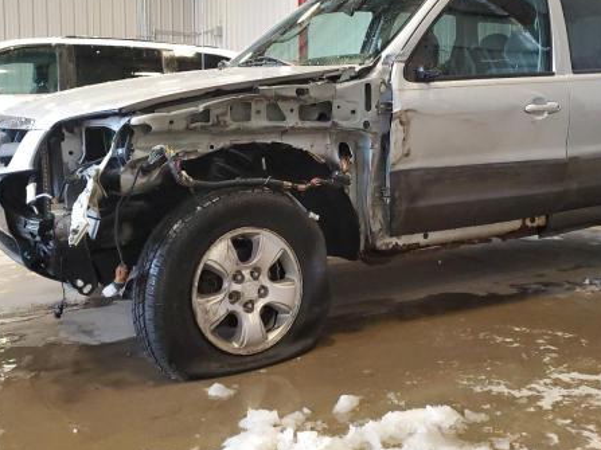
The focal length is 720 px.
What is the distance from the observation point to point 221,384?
2846mm

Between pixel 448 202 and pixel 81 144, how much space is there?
1703 millimetres

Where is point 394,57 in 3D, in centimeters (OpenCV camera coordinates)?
(43, -77, 325)

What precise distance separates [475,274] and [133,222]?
97.6 inches

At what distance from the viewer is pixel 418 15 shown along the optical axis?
3375mm

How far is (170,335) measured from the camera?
279cm

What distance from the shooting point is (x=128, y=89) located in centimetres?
305

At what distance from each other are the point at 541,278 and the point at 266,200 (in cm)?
233

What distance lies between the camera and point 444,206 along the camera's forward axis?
3.47m

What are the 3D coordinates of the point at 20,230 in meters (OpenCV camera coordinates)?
(-1.16, 0.02, 3.06)

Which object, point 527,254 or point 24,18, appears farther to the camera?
point 24,18

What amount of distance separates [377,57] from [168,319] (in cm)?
152

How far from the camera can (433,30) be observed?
3.38 metres

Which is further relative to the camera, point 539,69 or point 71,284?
point 539,69

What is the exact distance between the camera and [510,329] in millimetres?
3514

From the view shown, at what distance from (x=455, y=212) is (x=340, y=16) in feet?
4.31

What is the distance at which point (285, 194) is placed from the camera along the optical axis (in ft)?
10.1

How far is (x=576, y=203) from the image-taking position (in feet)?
13.1

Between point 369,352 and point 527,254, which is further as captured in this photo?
point 527,254

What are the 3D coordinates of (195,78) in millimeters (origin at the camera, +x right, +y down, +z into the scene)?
(-451, -632, 3102)

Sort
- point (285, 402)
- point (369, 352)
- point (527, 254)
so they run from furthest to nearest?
point (527, 254) → point (369, 352) → point (285, 402)

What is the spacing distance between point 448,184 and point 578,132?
0.96 metres

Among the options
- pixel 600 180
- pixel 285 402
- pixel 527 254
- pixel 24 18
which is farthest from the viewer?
pixel 24 18
